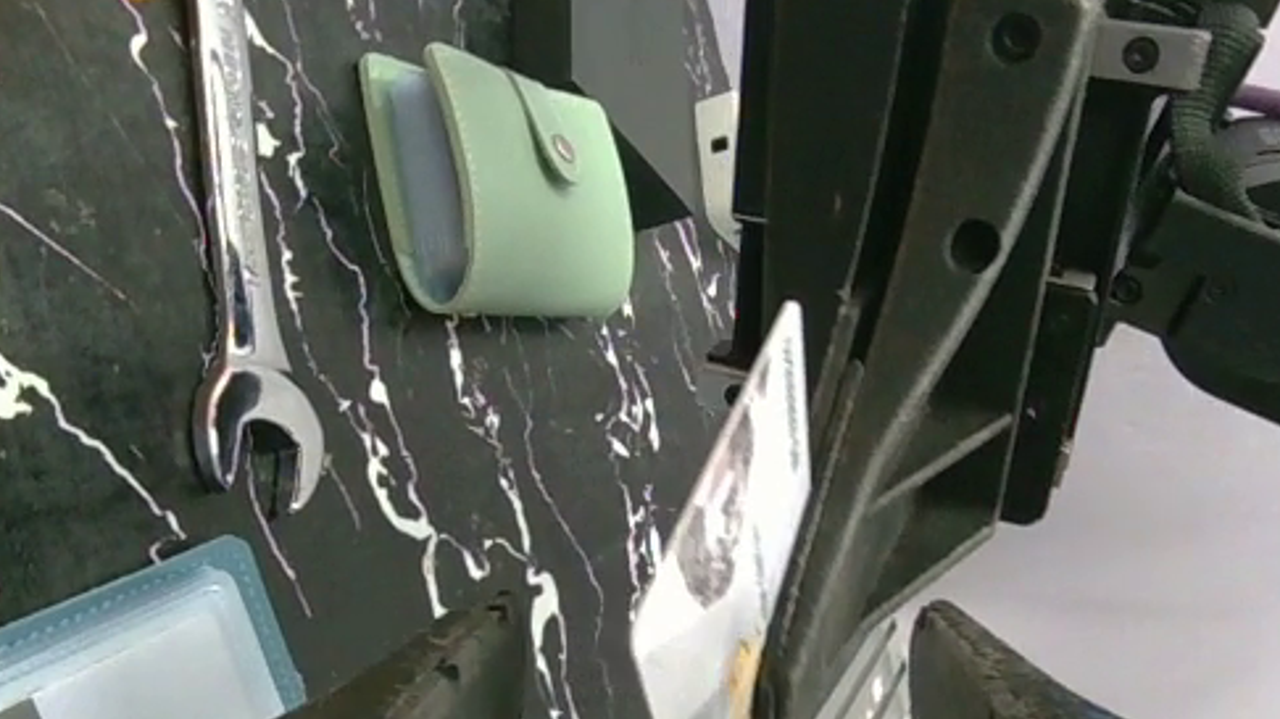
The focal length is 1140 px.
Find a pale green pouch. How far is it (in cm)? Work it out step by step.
Pixel: (491, 146)
Opposite edges: (481, 61), (523, 313)
Apparent size = √((523 - 481)² + (313 - 61)²) = 255 px
True size ≈ 7.4 cm
Distance from the camera = focal length · true size / apparent size = 1140 · 7.4 / 255 = 33.1 cm
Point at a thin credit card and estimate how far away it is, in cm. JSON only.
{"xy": [715, 588], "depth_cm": 13.7}
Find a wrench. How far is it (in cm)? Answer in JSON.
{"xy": [251, 399], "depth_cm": 25.5}
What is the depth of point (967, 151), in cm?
17.8
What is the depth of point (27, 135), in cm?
21.9
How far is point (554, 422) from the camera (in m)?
0.390
